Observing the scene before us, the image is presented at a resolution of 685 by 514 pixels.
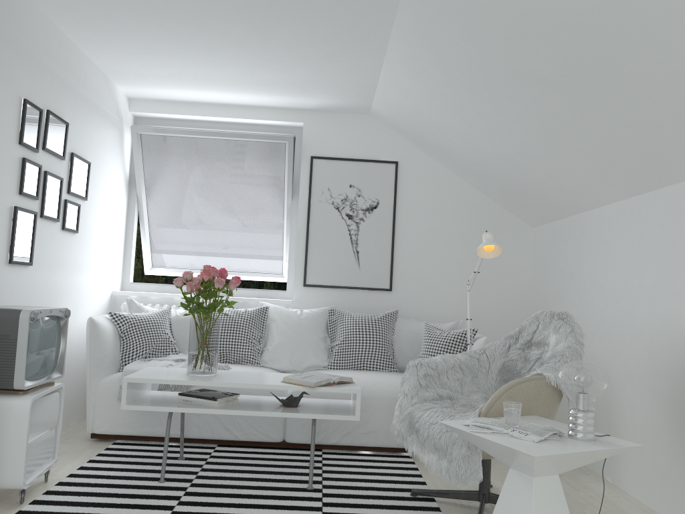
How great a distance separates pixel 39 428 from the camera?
2.76m

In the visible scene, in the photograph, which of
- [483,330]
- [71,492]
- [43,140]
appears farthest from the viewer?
[483,330]

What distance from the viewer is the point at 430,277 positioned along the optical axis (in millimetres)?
4858

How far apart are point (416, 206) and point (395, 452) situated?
2.02 meters

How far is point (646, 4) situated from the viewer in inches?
79.7

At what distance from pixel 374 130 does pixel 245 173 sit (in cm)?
113

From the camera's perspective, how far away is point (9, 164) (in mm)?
3080

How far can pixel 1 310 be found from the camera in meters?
2.58

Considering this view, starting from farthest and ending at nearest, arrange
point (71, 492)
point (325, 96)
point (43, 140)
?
1. point (325, 96)
2. point (43, 140)
3. point (71, 492)

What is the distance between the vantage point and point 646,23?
2.11m

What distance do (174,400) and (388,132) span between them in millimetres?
2819

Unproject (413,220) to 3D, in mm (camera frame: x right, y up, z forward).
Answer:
(581, 300, 4882)

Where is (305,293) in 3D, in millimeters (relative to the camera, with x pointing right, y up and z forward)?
(-301, -296, 4814)

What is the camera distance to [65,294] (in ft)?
12.6

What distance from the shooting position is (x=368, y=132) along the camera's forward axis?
193 inches

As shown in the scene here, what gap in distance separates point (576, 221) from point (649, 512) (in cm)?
189

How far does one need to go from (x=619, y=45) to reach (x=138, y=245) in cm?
805

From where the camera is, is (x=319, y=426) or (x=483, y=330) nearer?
(x=319, y=426)

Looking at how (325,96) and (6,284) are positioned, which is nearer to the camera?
(6,284)

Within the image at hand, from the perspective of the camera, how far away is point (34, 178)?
3.33m

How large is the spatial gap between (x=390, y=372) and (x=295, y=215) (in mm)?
1609

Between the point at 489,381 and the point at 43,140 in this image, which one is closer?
the point at 489,381

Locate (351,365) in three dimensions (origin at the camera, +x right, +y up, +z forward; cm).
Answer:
(6, -77, 418)
